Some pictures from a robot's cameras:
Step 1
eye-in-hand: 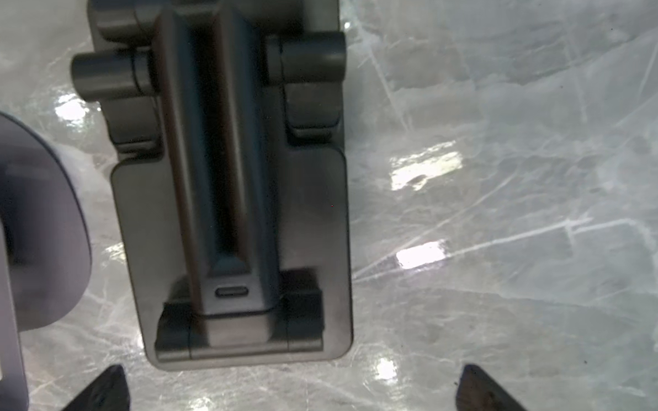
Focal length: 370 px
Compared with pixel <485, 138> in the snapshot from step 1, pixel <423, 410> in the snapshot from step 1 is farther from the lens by 0.04m.
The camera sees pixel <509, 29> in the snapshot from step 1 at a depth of 0.12m.
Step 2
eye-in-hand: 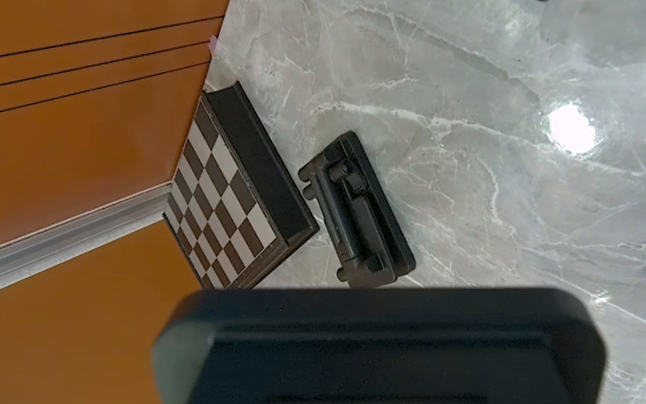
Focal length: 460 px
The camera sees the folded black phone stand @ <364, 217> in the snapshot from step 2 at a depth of 0.36m.
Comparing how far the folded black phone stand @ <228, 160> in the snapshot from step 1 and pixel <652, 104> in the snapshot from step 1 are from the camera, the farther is pixel <652, 104> in the snapshot from step 1.
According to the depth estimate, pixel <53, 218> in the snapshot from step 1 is 0.12m from the camera.
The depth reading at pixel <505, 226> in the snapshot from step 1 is 0.14m.
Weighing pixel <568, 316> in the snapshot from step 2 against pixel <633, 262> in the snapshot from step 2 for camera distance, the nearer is pixel <568, 316> in the snapshot from step 2.
